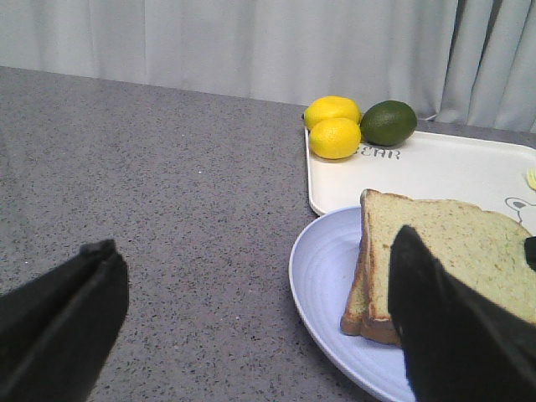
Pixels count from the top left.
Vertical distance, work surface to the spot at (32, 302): 0.207 metres
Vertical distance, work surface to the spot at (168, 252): 0.000 metres
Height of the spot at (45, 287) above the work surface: 0.206 metres
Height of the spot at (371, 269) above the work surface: 0.046 metres
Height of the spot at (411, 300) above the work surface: 0.196 metres
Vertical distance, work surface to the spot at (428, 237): 0.063 metres
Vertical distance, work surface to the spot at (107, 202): 0.000 metres
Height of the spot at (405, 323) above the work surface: 0.189 metres
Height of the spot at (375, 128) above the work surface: 0.036 metres
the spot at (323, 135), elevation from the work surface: 0.042 metres
